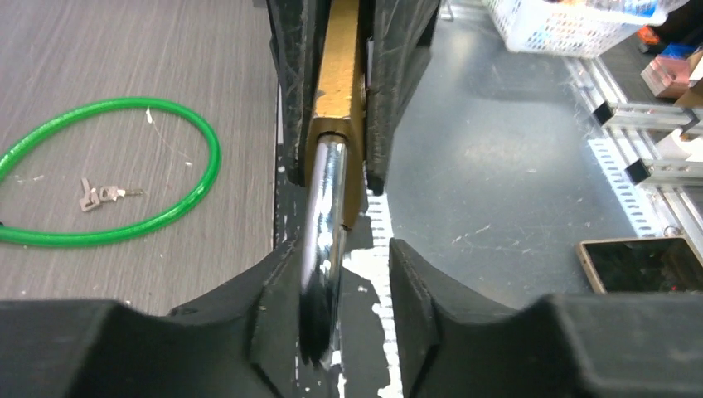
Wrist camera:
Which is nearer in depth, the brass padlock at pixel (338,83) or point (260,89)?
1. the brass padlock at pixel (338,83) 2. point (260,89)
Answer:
1
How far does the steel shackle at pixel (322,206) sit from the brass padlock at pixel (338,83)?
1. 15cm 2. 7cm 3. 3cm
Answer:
3
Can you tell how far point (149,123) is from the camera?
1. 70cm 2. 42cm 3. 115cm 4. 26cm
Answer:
2
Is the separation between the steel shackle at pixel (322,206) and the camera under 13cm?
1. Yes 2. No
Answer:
1
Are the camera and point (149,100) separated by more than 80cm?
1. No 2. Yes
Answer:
1
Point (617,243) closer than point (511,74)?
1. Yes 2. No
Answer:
1
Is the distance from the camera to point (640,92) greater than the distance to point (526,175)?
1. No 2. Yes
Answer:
2
